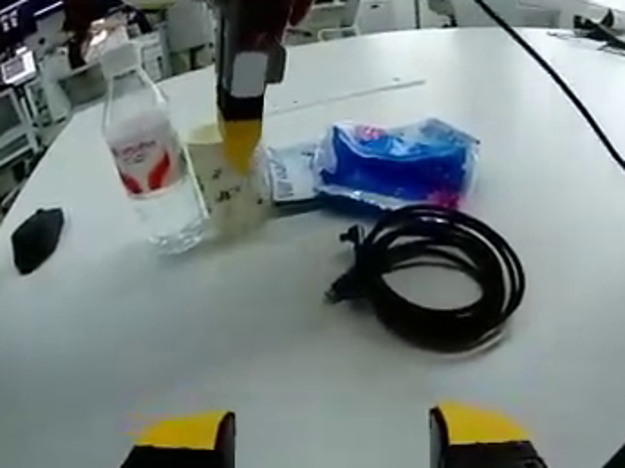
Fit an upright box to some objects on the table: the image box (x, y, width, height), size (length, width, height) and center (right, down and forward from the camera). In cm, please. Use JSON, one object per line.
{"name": "coiled black cable", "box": [327, 204, 199, 148], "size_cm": [11.9, 11.3, 1.9], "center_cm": [8.1, 2.4, 24.4]}

